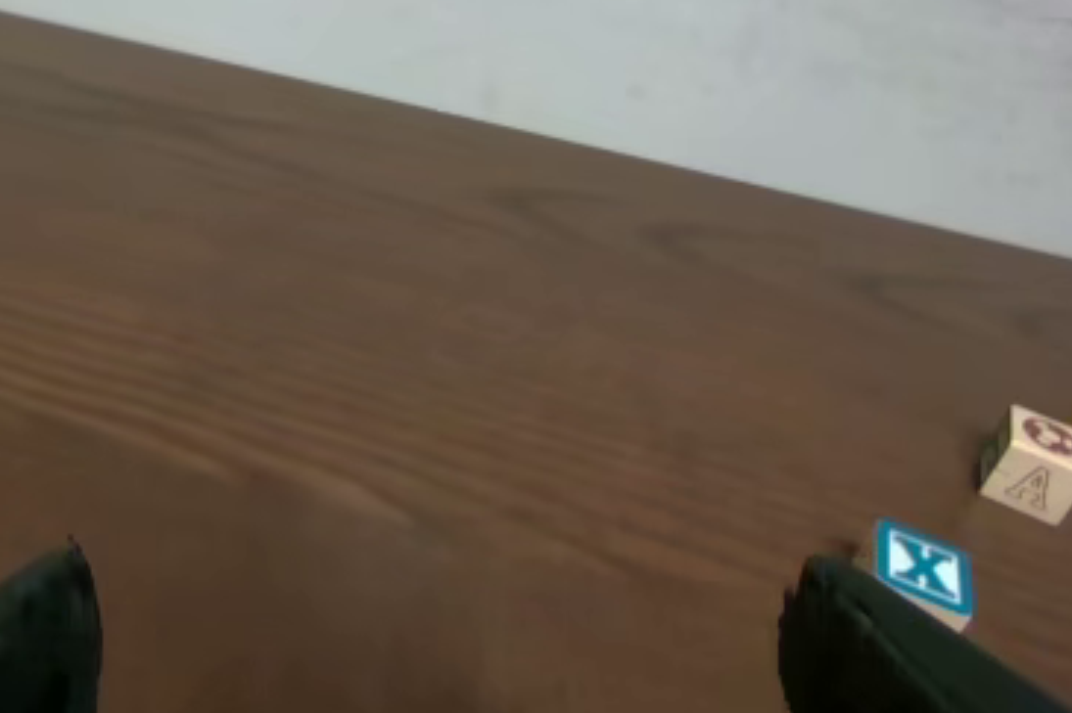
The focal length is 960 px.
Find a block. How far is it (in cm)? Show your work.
Pixel: (1035, 459)
Endpoints: (1019, 507), (1055, 421)
Size in the image = √((1055 - 1019)² + (507 - 421)²) = 93 px
True size ≈ 3.8 cm
Depth = focal length · true size / size in the image = 960 · 3.8 / 93 = 39.2 cm
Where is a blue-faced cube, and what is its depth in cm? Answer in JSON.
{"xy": [923, 567], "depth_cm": 30.1}
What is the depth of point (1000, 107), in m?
0.556
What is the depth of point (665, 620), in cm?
30.6
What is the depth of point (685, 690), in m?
0.286
